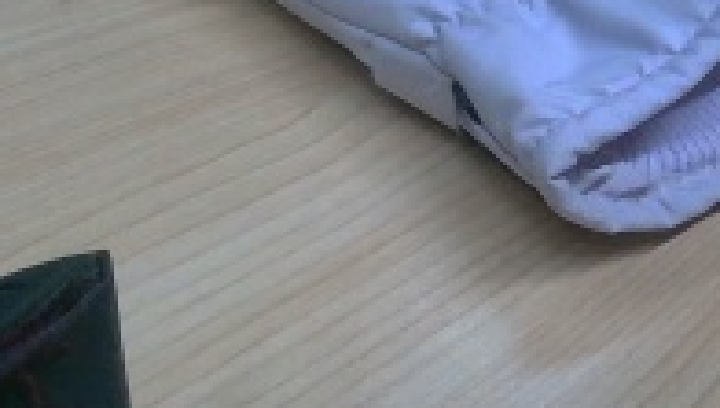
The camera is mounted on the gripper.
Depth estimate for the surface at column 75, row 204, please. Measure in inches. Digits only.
7.3
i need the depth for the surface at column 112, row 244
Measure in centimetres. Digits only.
17.5
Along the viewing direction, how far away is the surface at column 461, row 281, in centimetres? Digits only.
15.9
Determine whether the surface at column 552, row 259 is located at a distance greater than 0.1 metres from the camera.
yes
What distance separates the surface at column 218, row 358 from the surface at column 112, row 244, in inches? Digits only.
1.6
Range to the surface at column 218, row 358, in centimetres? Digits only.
14.9
